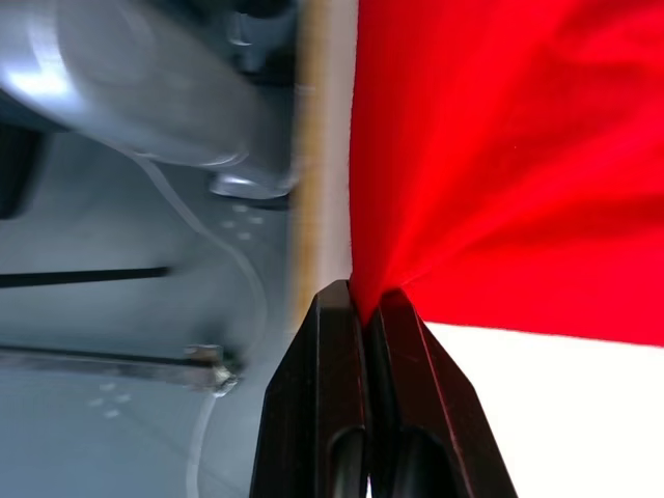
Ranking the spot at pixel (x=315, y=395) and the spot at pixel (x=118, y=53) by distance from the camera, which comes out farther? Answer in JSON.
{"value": "spot at pixel (x=118, y=53)"}
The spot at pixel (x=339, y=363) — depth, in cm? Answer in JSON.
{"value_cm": 6.5}
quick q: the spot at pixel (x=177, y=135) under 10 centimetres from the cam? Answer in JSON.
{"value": false}
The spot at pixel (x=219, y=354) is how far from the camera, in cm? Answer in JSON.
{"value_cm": 90.0}
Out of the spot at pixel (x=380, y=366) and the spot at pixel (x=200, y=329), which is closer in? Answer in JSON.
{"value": "spot at pixel (x=380, y=366)"}
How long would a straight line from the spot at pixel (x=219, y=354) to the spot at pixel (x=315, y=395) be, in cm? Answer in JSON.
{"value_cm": 90.1}
